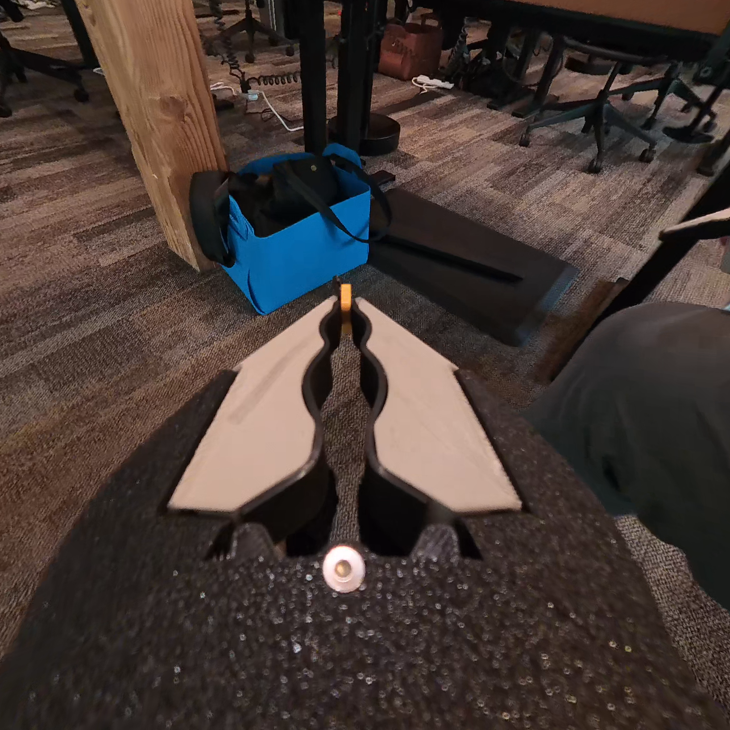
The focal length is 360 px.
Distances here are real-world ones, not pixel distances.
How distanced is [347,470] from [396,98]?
8.187 feet

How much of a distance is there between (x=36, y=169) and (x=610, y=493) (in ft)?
7.098

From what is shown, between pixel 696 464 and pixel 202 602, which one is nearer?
pixel 202 602

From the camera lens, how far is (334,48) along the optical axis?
9.065 ft

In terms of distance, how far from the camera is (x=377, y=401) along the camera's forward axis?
10.1 cm

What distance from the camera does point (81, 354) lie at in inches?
35.09

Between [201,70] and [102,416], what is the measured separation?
0.826m

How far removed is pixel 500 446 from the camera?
0.077 meters

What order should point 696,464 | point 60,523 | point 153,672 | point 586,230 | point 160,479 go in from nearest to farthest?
point 153,672
point 160,479
point 696,464
point 60,523
point 586,230

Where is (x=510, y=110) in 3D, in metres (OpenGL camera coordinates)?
(0.952, 1.682, -2.271)

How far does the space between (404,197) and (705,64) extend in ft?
3.674

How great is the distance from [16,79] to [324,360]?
343.6 cm

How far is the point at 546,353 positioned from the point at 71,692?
112.3 cm

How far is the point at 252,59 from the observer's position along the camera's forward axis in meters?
2.583

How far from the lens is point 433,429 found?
8.0 cm

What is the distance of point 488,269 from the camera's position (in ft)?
3.798

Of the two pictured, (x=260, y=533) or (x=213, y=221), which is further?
(x=213, y=221)

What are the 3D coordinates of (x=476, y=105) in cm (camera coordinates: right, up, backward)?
(73.5, 171.5, -226.7)

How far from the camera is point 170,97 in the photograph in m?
0.758

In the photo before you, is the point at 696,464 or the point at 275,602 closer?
the point at 275,602

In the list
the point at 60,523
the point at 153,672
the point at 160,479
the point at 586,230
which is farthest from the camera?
the point at 586,230

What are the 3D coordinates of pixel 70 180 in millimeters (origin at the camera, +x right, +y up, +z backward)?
(-1218, 770, -1387)

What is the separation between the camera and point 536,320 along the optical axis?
3.554 feet
